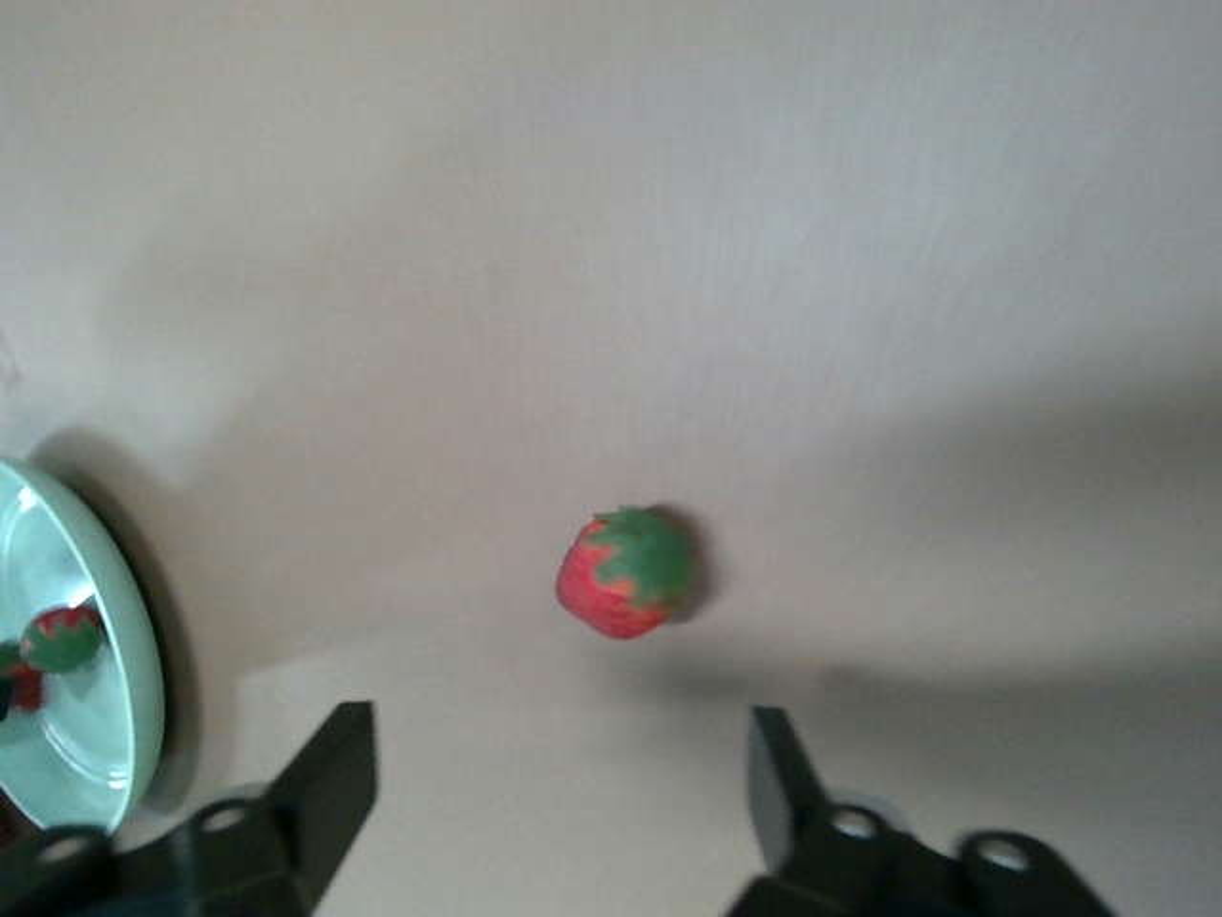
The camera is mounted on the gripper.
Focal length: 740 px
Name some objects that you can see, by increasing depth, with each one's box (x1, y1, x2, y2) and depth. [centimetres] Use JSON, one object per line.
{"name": "red strawberry", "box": [556, 506, 695, 640], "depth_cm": 18.4}
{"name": "red strawberry", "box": [21, 606, 105, 672], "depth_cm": 33.9}
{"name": "red strawberry", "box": [0, 642, 42, 713], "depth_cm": 36.7}
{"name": "light green bowl", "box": [0, 460, 164, 831], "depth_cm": 37.4}

